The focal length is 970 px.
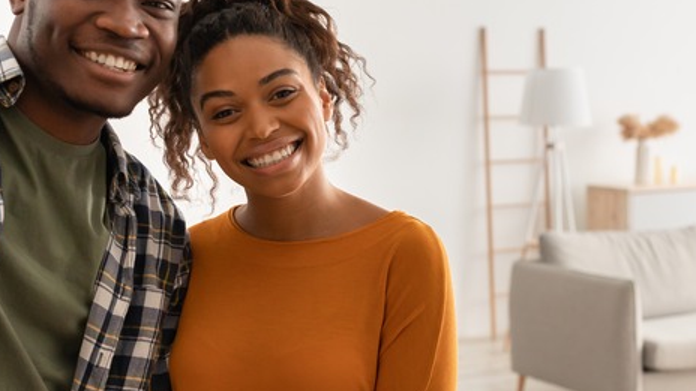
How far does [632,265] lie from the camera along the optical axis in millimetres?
5096

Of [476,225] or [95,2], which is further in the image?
[476,225]

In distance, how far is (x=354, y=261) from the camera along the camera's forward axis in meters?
1.30

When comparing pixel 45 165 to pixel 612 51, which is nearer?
pixel 45 165

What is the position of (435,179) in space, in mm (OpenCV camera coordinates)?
(570, -107, 6339)

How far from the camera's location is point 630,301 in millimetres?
4296

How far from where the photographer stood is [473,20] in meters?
6.43

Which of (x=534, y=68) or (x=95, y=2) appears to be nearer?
(x=95, y=2)

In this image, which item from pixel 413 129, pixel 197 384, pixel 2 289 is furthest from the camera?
pixel 413 129

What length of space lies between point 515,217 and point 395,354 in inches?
217

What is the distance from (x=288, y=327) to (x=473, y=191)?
17.3ft

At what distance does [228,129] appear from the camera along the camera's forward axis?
1.28 m

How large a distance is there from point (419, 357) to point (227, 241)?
1.08ft

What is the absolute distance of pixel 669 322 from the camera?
4858mm

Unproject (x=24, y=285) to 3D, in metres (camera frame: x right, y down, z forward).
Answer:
(-0.36, 0.10, 1.09)

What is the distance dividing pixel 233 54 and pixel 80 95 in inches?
8.7

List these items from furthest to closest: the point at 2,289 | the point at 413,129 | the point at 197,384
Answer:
the point at 413,129, the point at 197,384, the point at 2,289

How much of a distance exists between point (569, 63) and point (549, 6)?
0.42 meters

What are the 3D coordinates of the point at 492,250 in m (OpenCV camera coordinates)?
(0.96, 0.37, 6.49)

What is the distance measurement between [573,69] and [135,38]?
5163 mm

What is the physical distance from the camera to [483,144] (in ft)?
21.3

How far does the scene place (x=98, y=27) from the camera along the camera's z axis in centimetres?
116

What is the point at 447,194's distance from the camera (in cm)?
639
